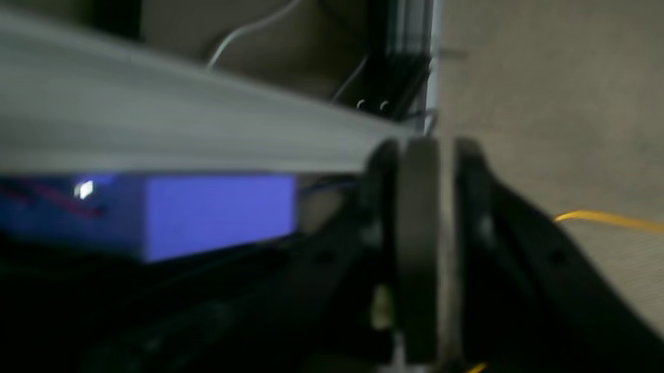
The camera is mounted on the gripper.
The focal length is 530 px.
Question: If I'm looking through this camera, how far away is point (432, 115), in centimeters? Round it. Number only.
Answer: 83

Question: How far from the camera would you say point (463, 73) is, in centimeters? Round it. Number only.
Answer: 85

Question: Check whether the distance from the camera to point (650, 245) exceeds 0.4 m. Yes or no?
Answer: Yes

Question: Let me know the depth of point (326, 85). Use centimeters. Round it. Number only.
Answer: 93

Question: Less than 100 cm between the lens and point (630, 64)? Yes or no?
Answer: Yes

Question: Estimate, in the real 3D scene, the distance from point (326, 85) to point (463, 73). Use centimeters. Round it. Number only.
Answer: 24

